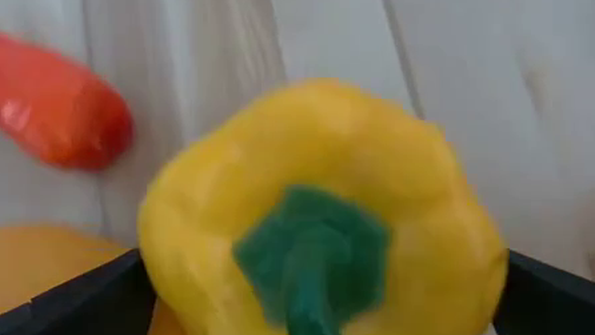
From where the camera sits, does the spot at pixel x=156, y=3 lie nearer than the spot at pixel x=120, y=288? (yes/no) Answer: no
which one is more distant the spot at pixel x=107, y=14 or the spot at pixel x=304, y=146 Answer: the spot at pixel x=107, y=14
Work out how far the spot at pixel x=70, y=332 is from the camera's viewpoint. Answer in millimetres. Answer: ~67 mm
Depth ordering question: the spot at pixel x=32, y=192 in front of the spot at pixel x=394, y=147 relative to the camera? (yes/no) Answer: no
